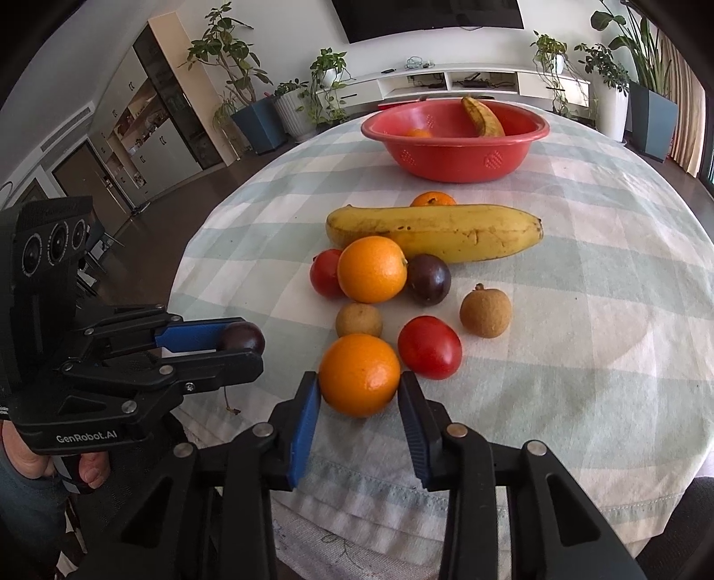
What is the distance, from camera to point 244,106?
1873mm

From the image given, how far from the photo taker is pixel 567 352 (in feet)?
0.365

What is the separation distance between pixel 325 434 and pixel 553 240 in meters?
0.194

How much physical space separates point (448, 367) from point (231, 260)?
0.237 meters

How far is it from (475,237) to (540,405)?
9.3 centimetres

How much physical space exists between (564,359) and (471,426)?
61 mm

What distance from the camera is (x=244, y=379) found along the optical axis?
4.93 inches

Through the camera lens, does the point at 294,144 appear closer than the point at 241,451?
No

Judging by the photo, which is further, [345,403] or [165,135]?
[165,135]

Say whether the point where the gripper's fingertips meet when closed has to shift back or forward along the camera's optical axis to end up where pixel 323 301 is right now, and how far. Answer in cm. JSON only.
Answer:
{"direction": "forward", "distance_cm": 5.6}

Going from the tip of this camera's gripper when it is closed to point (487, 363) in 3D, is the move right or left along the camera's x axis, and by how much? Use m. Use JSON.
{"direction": "right", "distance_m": 0.064}

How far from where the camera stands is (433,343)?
0.116 meters

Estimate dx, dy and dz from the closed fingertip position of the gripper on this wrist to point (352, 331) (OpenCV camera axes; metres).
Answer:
(-0.004, -0.025, 0.011)

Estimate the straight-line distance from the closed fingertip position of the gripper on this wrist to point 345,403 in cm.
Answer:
2.4

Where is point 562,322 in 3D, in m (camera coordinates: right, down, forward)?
(0.114, 0.007, 0.122)

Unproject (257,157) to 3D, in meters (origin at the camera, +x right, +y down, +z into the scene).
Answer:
(-0.979, -1.471, 2.234)

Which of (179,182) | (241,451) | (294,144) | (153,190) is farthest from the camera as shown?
(153,190)

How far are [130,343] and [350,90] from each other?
2.153m

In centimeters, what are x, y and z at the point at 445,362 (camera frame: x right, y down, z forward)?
(3.8, 2.3, 11.3)

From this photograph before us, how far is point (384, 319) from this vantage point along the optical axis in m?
0.161

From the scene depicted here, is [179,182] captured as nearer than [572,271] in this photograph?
No

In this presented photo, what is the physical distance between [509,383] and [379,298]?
8.0cm

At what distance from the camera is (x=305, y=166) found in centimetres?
35.3

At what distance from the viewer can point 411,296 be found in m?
0.162

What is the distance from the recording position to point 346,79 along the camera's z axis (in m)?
1.591

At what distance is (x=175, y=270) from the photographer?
1.483 meters

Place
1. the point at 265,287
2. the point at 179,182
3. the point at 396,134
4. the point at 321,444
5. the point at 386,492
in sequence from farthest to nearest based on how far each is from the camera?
the point at 179,182
the point at 396,134
the point at 265,287
the point at 321,444
the point at 386,492
